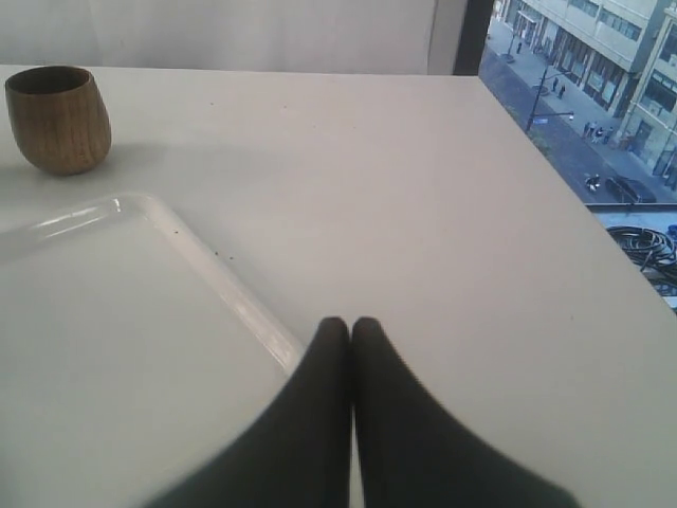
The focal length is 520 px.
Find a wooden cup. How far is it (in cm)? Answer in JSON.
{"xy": [55, 103], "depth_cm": 41.3}
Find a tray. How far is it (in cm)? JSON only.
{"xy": [142, 357], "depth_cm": 29.9}
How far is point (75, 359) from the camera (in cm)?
29.6
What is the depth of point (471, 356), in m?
0.311
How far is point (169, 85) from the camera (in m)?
0.636
